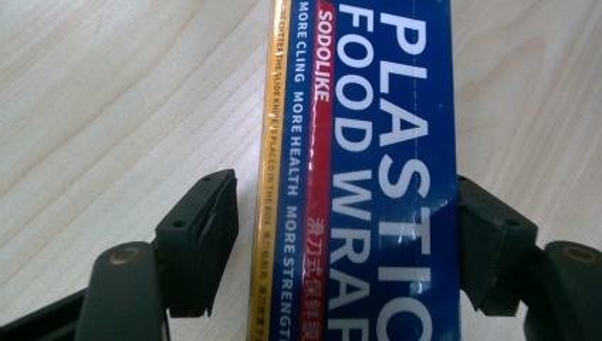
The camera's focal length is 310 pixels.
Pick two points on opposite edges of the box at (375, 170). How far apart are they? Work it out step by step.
Real size ≈ 5.2 cm
Opposite edges: (260, 170), (455, 170)
Size in the image = 455 - 260 = 195 px
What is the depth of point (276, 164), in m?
0.09
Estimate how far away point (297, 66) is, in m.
0.09
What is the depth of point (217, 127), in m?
0.12
